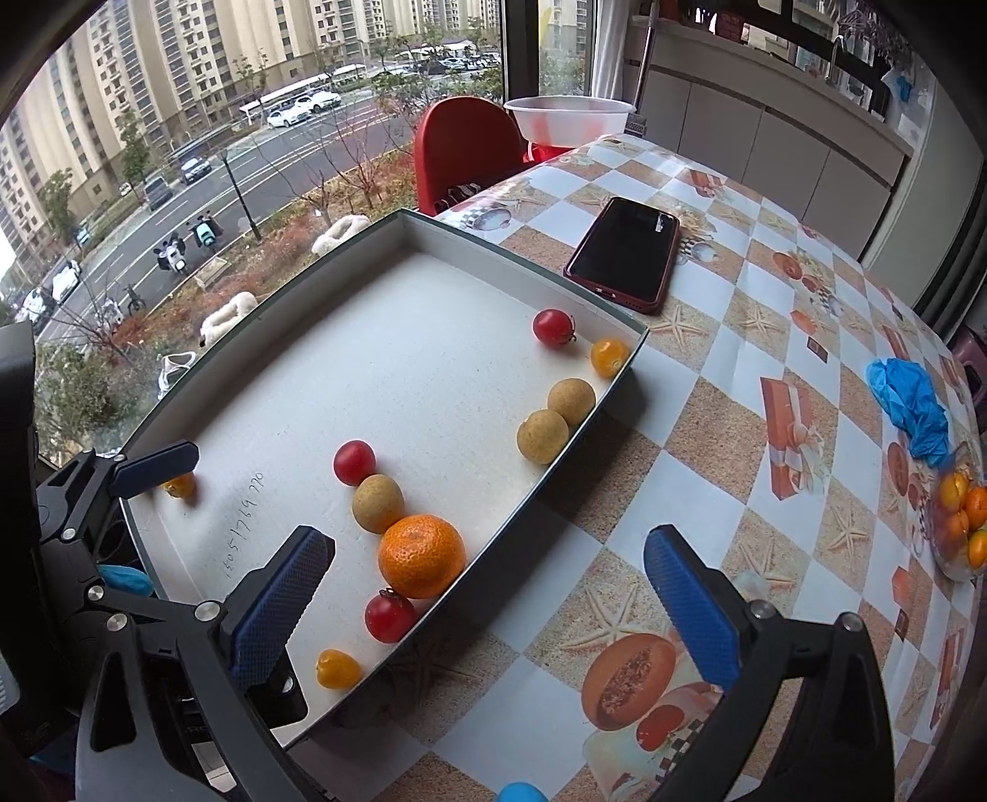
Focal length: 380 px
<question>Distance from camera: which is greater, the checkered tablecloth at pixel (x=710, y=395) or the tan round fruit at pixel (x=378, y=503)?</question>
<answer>The checkered tablecloth lies farther out.</answer>
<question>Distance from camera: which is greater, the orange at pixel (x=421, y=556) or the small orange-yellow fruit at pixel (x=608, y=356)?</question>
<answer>The small orange-yellow fruit lies farther out.</answer>
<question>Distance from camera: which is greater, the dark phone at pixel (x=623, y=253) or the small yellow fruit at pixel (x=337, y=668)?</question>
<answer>The dark phone lies farther out.</answer>
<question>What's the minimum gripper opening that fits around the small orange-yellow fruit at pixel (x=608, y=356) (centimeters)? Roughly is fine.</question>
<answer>About 2 centimeters.</answer>
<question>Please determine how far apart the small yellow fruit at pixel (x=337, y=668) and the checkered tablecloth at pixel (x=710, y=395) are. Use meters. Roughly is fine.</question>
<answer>It's about 0.26 meters.</answer>
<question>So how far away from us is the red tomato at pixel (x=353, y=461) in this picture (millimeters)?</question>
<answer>177 millimeters, roughly.</answer>
